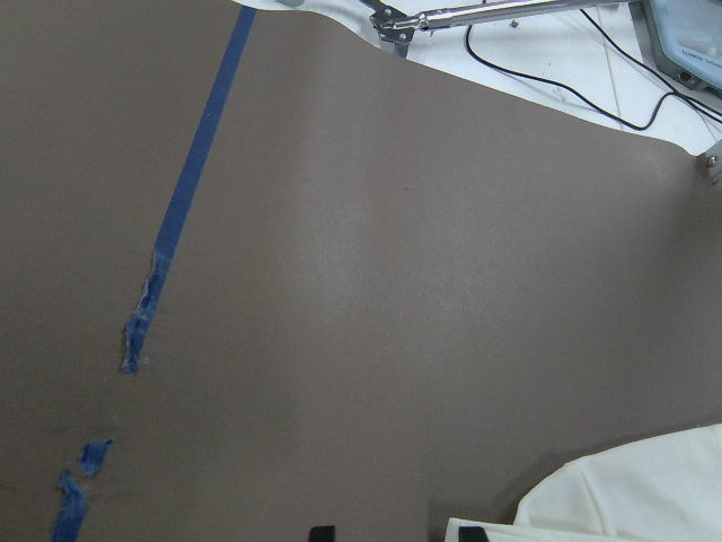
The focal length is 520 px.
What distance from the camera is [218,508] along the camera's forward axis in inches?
8.29

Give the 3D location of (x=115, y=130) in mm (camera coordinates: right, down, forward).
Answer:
(-130, -76, 277)

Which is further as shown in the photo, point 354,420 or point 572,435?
point 572,435

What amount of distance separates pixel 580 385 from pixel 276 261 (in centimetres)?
17.9

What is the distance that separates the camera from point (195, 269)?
25.4cm

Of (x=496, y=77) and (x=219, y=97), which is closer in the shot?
(x=219, y=97)

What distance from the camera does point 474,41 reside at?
58.9 cm

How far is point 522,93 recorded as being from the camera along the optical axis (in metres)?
0.572

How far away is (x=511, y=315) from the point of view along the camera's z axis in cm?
29.8

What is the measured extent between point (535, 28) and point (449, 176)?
41.7 centimetres

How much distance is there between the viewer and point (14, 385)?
8.23 inches

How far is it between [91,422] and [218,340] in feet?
0.198

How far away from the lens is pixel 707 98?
679 mm

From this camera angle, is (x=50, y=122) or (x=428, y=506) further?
(x=50, y=122)

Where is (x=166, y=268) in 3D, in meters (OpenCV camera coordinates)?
(-0.093, -0.003, 0.250)

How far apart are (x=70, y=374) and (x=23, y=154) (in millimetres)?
116

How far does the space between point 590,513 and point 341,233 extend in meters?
0.189

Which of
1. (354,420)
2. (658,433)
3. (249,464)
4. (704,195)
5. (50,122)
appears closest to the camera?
(249,464)

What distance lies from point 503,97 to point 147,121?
0.816ft

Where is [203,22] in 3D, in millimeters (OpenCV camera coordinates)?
(-100, -159, 331)

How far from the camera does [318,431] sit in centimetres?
23.6

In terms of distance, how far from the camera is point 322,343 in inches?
10.09

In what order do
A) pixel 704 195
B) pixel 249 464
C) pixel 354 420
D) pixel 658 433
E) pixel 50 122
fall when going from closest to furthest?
pixel 249 464 → pixel 354 420 → pixel 50 122 → pixel 658 433 → pixel 704 195
